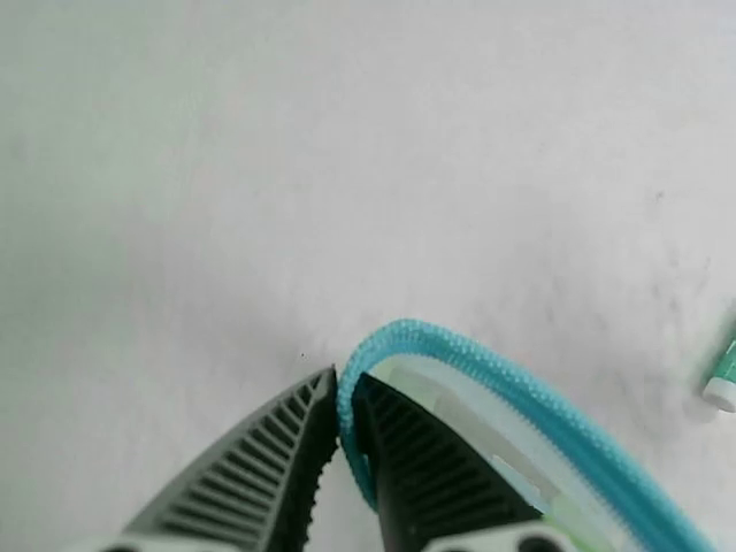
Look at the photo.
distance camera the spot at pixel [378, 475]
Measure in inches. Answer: 3.9
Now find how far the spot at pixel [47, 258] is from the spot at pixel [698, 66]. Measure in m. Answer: 0.435
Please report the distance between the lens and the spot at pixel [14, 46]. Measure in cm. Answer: 33.2
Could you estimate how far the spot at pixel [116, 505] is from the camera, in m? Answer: 0.288
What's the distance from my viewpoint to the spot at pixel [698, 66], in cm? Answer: 34.9
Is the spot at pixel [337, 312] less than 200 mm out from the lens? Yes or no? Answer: No
